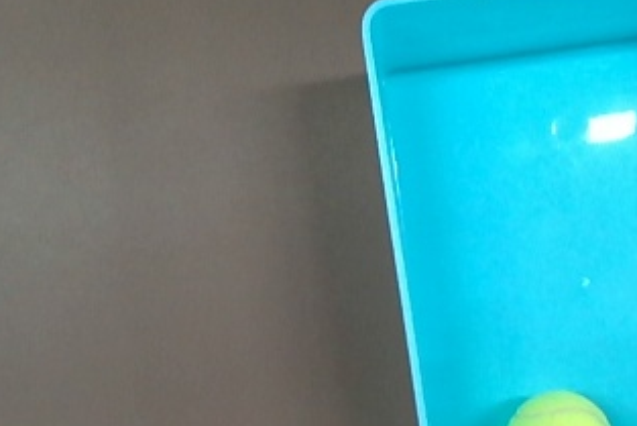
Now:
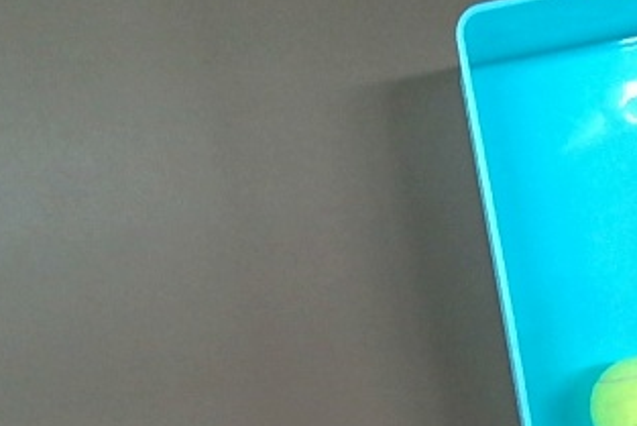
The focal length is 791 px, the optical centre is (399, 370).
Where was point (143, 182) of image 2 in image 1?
[26, 178]
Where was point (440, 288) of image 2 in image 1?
[348, 309]
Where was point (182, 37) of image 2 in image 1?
[76, 23]
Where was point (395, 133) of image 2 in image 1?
[305, 139]
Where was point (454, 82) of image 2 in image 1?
[365, 87]
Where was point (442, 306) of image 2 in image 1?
[350, 329]
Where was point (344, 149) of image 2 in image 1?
[249, 154]
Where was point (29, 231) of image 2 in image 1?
out of view
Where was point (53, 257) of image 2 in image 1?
out of view
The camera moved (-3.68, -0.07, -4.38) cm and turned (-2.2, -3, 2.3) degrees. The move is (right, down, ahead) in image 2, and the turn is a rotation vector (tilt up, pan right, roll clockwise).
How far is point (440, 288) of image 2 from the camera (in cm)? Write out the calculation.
Match in image 1: (348, 309)
Lens distortion: small
With the camera's turn undone = (348, 309) rotated by (2.2, 3, -2.3) degrees = (386, 280)
Shift in x = 386 − 440 = -54 px
Pixels from centre = 386 − 399 = -13 px
Depth = (focal length × move right − pixels from centre × move ahead) ÷ shift = (791 × (-3.68) − (-13) × (-4.38)) ÷ (-54) = (-2910.88 − 56.94) ÷ (-54) = -2967.82 ÷ (-54) = 55.0 cm
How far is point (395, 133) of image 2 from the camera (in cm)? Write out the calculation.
Match in image 1: (305, 139)
Lens distortion: small
With the camera's turn undone = (305, 139) rotated by (2.2, 3, -2.3) degrees = (336, 110)
Shift in x = 336 − 395 = -59 px
Pixels from centre = 336 − 399 = -63 px
Depth = (focal length × move right − pixels from centre × move ahead) ÷ shift = (791 × (-3.68) − (-63) × (-4.38)) ÷ (-59) = (-2910.88 − 275.94) ÷ (-59) = -3186.82 ÷ (-59) = 54.0 cm
